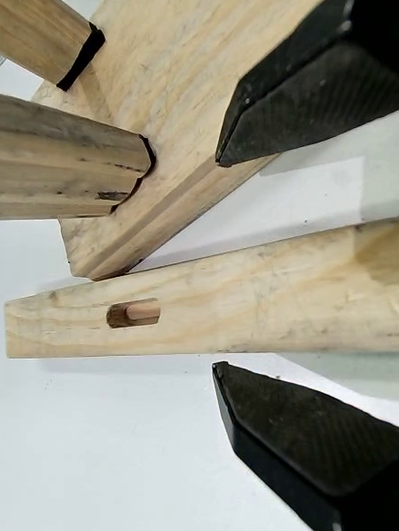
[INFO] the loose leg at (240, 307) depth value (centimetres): 9.5
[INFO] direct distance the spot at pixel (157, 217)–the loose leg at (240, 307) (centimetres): 6.3
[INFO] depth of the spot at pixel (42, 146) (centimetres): 9.6
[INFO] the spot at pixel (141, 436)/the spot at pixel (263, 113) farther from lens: spot at pixel (141, 436)
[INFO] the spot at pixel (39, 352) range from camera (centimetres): 15.5
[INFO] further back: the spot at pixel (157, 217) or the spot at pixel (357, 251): spot at pixel (157, 217)
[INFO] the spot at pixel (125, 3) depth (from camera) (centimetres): 14.3
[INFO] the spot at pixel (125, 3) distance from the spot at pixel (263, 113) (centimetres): 13.8
